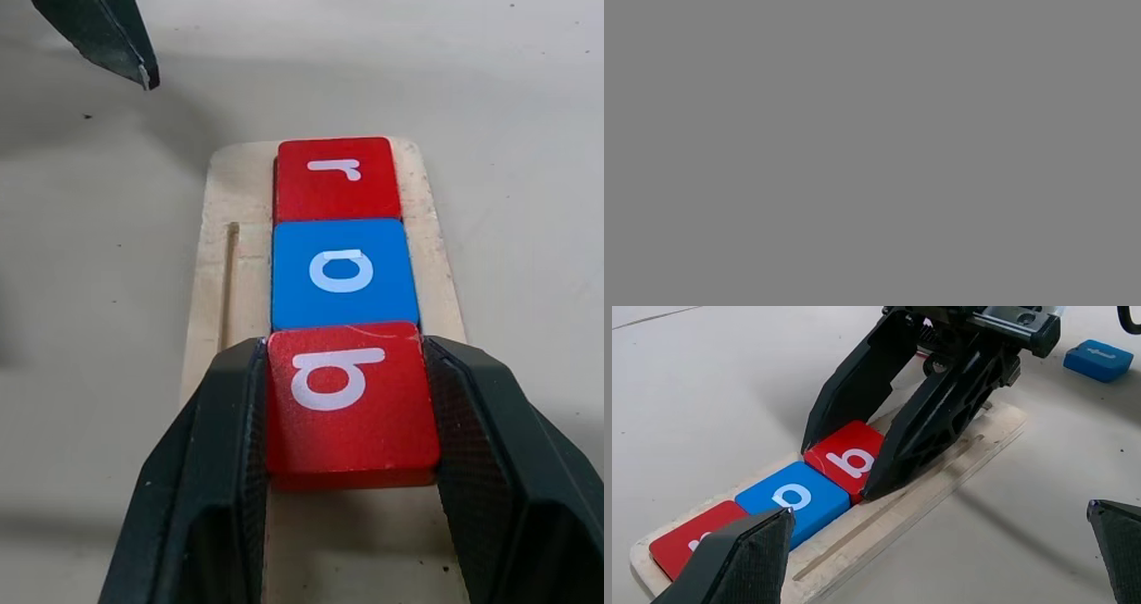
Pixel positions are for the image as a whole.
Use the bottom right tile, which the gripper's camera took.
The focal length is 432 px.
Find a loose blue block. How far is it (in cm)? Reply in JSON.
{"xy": [1097, 357], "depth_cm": 25.5}
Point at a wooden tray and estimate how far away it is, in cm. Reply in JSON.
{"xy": [917, 496], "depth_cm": 17.3}
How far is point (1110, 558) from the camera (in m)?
0.096
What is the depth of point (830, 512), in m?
0.156
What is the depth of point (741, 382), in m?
0.239
